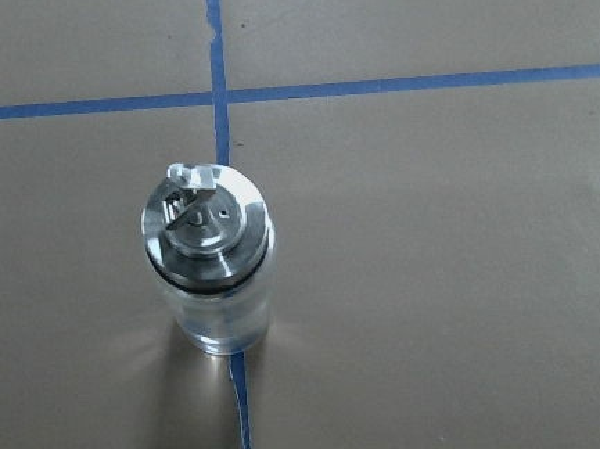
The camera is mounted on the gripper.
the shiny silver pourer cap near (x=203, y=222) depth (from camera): 24.9 centimeters
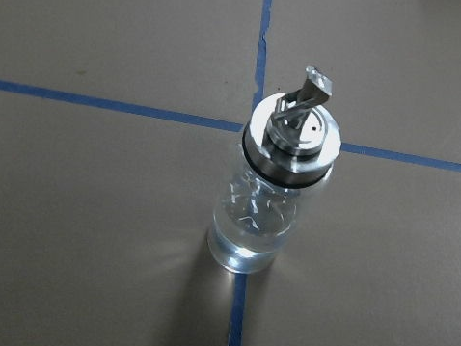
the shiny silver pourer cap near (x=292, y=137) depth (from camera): 23.1 centimeters
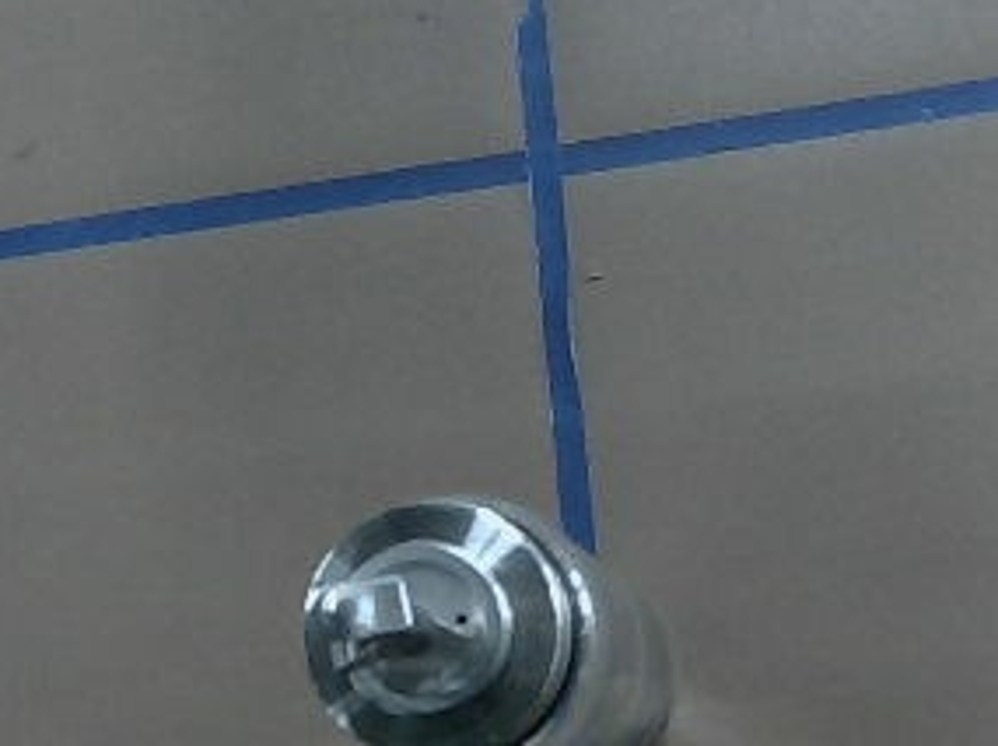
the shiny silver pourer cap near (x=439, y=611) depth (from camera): 30.1 centimeters
